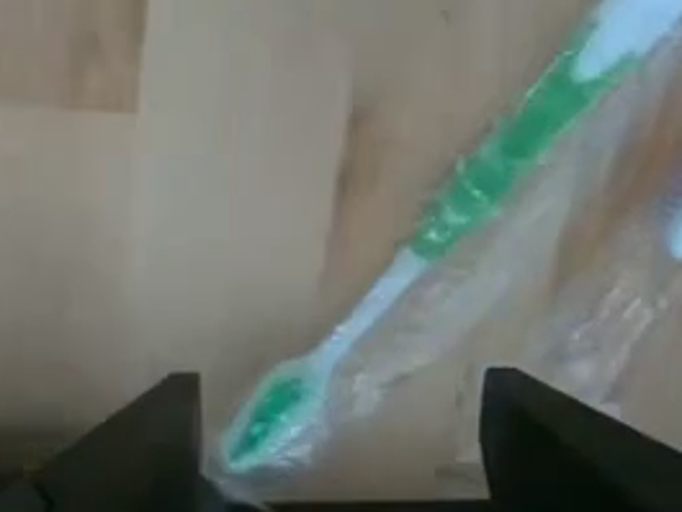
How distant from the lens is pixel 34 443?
0.621ft

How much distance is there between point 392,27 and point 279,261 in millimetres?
56

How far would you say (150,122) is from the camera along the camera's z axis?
16.7 centimetres

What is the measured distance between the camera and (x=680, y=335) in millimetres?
226

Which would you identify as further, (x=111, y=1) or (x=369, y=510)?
(x=369, y=510)

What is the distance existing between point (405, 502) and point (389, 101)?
4.30 inches

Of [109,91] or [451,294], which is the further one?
[451,294]

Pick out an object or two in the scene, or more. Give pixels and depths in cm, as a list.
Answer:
- wrapped green toothbrush (521, 163): 19.3 cm

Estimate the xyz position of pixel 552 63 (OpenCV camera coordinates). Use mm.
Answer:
(45, -42, 185)

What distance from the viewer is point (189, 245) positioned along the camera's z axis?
0.180 meters

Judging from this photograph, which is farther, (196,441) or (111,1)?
(111,1)

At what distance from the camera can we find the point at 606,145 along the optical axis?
0.646ft

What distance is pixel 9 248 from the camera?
169 mm

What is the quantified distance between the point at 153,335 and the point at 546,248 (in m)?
0.095

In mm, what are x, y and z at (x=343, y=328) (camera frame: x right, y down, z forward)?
(0, 17, 198)

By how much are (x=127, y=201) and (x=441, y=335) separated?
8.3 centimetres

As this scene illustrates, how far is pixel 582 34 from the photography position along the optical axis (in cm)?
18.4

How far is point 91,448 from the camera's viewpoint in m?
0.079
